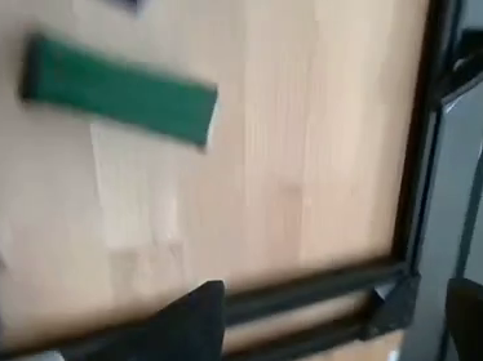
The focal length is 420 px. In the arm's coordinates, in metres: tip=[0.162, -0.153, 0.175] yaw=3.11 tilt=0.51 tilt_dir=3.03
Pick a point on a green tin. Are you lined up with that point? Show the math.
Green tin: at (118, 89)
Going straight down, the gripper lands at: (165, 161)
Error right in the image ≈ -0.029 m
Error up in the image ≈ 0.047 m
Image right, in the arm's axes = (cos(yaw), sin(yaw)) = (cos(3.11), sin(3.11)) = (-1.000, 0.032)
Image up, in the arm's axes = (-sin(yaw), cos(yaw)) = (-0.032, -1.000)
Move = error right · image right + error up · image up = -0.029 · (-1.000, 0.032) + 0.047 · (-0.032, -1.000) = (0.027, -0.048) m
New position = tip + move = (0.162, -0.153) + (0.027, -0.048) = (0.189, -0.201) m
Distance to move = √(0.027² + (-0.048)²) = 0.055 m
Lined up (within 0.02 m)? 0.055 ≥ 0.02, so no
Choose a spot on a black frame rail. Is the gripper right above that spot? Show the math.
Black frame rail: at (305, 303)
Going straight down, the gripper lands at: (165, 161)
Error right in the image ≈ 0.097 m
Error up in the image ≈ -0.127 m
Image right, in the arm's axes = (cos(yaw), sin(yaw)) = (cos(3.11), sin(3.11)) = (-1.000, 0.032)
Image up, in the arm's axes = (-sin(yaw), cos(yaw)) = (-0.032, -1.000)
Move = error right · image right + error up · image up = 0.097 · (-1.000, 0.032) + (-0.127) · (-0.032, -1.000) = (-0.093, 0.130) m
New position = tip + move = (0.162, -0.153) + (-0.093, 0.130) = (0.069, -0.023) m
Distance to move = √((-0.093)² + 0.130²) = 0.160 m
Lined up (within 0.02 m)? 0.160 ≥ 0.02, so no
